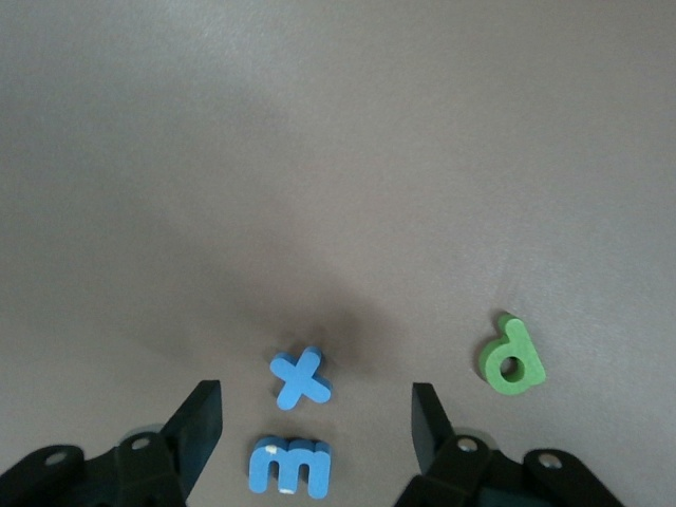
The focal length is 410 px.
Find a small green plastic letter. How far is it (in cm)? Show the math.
Position in the image: (512, 345)
Edge pixels: (481, 368), (533, 344)
Span in pixels = √((533 - 481)² + (368 - 344)²) = 57 px
Real span ≈ 2.4 cm
Depth = focal length · real span / span in pixels = 410 · 2.4 / 57 = 17.3 cm
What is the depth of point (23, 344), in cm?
18.8
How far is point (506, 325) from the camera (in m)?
0.18
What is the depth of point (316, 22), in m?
0.17
